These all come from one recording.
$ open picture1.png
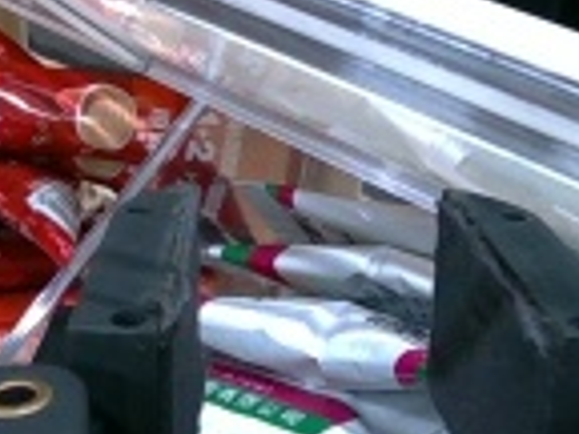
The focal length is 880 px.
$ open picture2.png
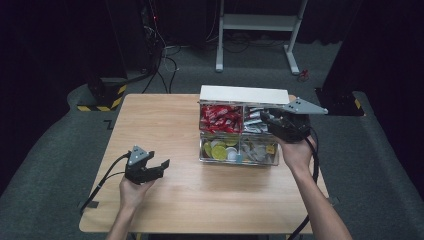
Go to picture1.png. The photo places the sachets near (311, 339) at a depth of 153 millimeters.
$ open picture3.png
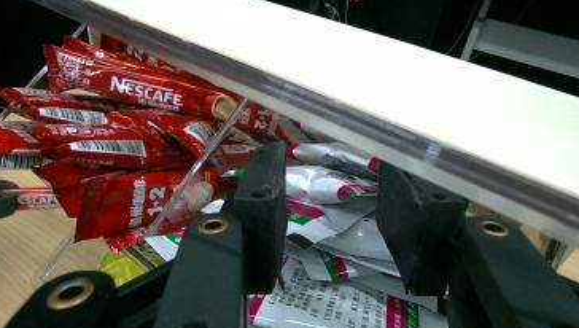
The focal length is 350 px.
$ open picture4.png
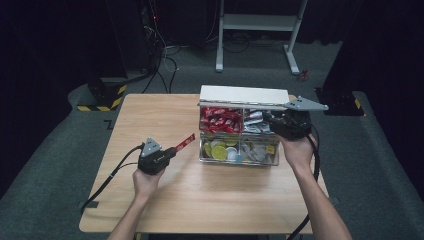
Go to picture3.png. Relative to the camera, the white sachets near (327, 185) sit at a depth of 136 millimeters.
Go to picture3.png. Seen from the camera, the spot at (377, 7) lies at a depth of 1609 millimeters.
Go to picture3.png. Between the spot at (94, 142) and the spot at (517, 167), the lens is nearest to the spot at (517, 167).
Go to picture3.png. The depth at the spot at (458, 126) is 123 millimeters.
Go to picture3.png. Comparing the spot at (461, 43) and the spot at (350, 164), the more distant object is the spot at (461, 43).
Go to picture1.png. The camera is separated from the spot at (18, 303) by 167 millimeters.
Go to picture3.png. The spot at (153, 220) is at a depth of 154 millimeters.
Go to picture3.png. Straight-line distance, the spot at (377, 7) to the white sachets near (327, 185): 1703 millimeters.
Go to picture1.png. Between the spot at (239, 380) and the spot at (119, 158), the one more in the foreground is the spot at (239, 380).
